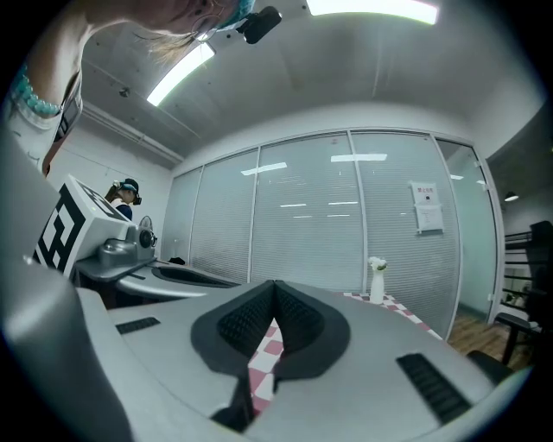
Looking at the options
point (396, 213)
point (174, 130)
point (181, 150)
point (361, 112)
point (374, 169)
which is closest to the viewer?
point (396, 213)

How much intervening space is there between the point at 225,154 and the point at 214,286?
212.4 centimetres

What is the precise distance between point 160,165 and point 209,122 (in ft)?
4.649

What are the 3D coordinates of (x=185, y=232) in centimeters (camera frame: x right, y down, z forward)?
(-145.6, 24.2, 180.7)

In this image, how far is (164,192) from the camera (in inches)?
87.35

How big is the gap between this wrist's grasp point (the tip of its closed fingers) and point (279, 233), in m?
1.157

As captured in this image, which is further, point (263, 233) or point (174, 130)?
point (174, 130)

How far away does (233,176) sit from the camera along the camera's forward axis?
64.56 inches

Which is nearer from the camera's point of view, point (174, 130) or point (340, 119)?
point (340, 119)

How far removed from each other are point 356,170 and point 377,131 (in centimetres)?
59.9

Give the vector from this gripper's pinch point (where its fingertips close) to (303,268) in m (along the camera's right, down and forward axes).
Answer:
(0.247, 0.403, 1.003)

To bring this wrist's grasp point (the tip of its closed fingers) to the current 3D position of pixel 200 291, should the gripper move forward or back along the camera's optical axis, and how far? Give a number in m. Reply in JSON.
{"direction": "back", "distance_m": 0.030}

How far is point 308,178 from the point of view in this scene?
126.6 cm

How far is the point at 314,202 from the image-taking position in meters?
1.195

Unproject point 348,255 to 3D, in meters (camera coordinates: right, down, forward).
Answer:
(0.606, 0.326, 0.994)

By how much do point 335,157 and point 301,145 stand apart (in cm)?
41.7

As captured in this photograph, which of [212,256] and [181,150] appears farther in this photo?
[181,150]

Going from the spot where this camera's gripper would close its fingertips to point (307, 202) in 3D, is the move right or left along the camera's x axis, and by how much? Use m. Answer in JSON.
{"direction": "right", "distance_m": 0.297}

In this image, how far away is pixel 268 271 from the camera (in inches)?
47.96

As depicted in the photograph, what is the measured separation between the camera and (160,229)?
2090 millimetres

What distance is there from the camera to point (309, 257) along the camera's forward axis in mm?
1110

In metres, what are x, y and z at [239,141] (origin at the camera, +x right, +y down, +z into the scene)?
(-0.562, -1.156, 1.759)

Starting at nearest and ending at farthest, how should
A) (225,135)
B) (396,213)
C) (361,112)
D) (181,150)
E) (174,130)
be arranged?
(396,213)
(361,112)
(225,135)
(174,130)
(181,150)

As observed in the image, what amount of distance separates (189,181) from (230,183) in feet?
3.493

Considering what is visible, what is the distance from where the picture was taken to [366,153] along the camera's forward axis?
3.549ft

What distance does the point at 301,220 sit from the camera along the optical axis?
3.956ft

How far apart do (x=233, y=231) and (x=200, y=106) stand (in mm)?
2624
